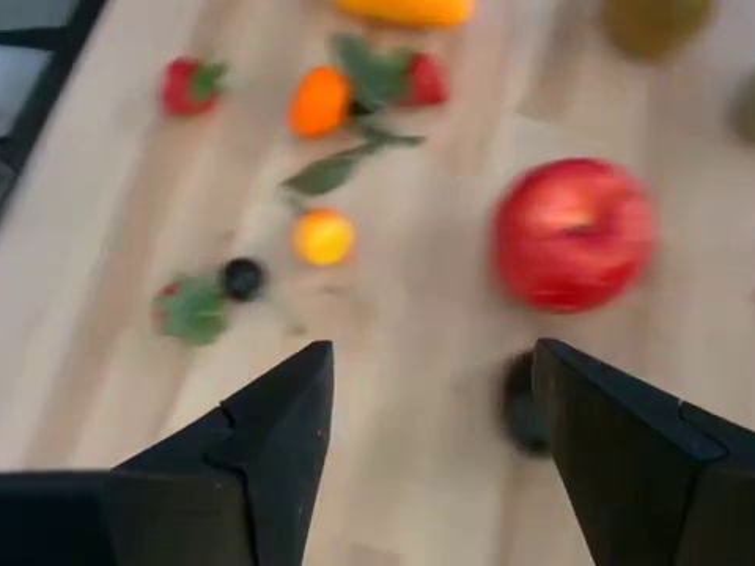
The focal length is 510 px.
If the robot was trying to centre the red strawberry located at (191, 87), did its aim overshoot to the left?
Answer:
No.
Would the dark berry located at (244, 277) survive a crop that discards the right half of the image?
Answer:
Yes.
